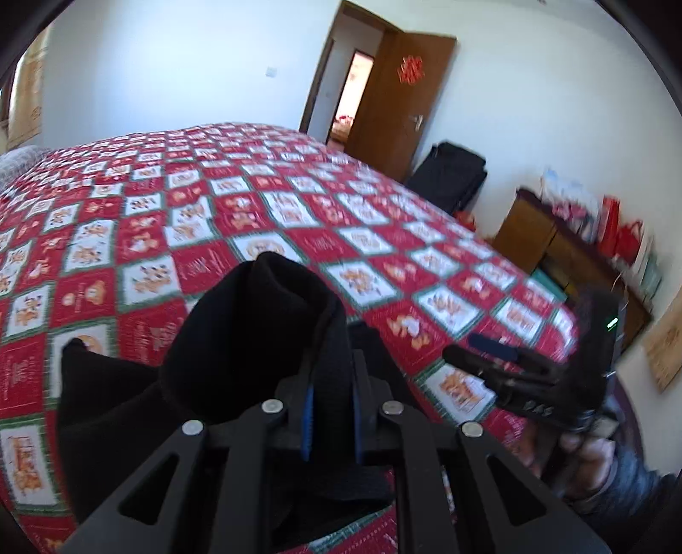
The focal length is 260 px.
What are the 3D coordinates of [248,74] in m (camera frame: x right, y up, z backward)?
(-0.724, 1.853, -1.571)

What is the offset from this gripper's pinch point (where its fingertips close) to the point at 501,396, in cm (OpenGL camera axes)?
(11.0, -3.4, -0.3)

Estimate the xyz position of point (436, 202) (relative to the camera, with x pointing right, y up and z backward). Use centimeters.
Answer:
(88.7, 76.0, -202.7)

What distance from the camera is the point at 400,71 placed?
6.409ft

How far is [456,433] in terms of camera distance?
6.4 centimetres

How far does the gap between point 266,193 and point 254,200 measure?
0.044m

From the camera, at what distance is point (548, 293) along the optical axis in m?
0.433

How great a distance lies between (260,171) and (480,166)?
6.600 feet

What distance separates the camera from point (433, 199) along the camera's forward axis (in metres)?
2.046

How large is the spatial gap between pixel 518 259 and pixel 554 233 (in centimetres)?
30.3

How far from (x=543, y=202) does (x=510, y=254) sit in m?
0.407

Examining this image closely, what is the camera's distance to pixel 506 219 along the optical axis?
1.311 m

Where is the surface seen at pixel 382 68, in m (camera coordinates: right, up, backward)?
(0.553, 2.493, -2.101)

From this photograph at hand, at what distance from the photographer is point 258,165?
63.2 cm

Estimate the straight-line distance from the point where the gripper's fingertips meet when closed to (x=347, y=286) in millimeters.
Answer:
221

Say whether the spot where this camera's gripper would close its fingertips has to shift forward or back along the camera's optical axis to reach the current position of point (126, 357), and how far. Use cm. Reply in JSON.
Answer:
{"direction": "forward", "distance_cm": 5.2}

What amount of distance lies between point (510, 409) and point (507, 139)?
233.7cm

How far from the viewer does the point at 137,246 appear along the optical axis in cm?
30.0

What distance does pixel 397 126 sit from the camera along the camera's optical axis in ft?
7.392

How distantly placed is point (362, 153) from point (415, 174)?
2.889 ft

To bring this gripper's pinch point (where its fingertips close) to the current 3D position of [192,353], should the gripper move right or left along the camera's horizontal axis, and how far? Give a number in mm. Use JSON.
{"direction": "left", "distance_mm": 84}

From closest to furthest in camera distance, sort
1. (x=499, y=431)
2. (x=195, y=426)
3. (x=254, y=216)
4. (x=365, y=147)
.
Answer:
1. (x=195, y=426)
2. (x=499, y=431)
3. (x=254, y=216)
4. (x=365, y=147)

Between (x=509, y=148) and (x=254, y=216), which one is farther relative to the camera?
(x=509, y=148)

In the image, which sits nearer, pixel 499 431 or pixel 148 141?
pixel 499 431

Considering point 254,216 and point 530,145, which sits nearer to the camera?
point 254,216

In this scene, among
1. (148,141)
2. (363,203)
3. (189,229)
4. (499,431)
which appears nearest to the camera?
(499,431)

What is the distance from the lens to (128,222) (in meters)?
0.334
